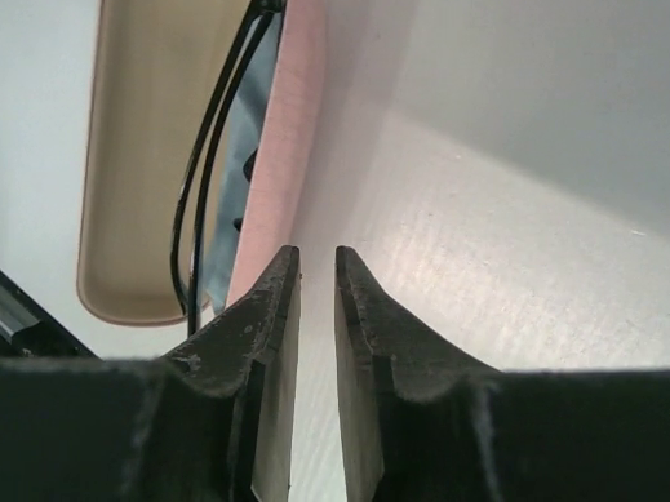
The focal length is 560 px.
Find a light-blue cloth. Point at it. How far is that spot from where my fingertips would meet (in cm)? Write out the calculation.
Where the fingertips would meet: at (315, 256), depth ≈ 14.9 cm
Light-blue cloth: at (251, 101), depth ≈ 21.9 cm
Forward = object depth - fingertip depth = 21.9 - 14.9 = 7.0 cm
Right of the fingertips ≈ -2.6 cm
Down from the fingertips ≈ -5.3 cm
Distance = √(forward² + right² + down²) = √(7.0² + (-2.6)² + (-5.3)²) = 9.2 cm
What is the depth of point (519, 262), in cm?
18.0
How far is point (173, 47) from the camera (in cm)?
20.5
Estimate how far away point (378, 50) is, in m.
0.192
